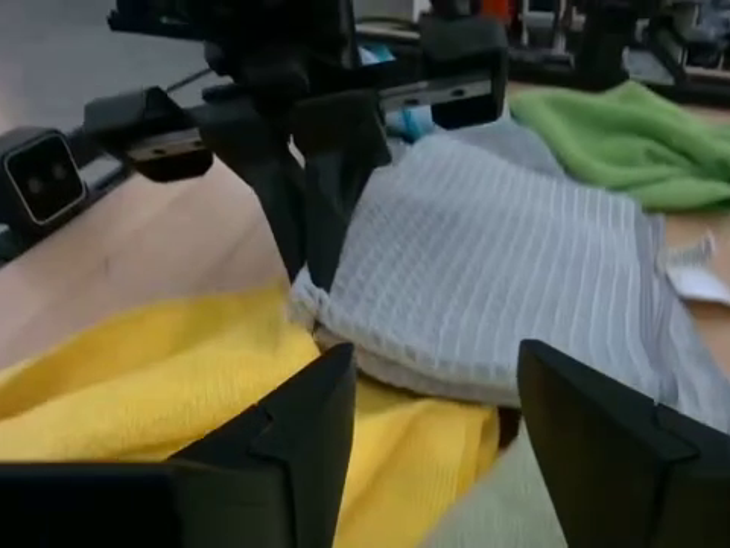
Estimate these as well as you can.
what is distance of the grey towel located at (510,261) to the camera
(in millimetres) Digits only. 238
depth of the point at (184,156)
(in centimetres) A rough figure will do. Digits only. 25
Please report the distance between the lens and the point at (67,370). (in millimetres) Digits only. 196
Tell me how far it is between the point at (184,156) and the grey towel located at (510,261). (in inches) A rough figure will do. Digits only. 7
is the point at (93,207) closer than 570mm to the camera yes
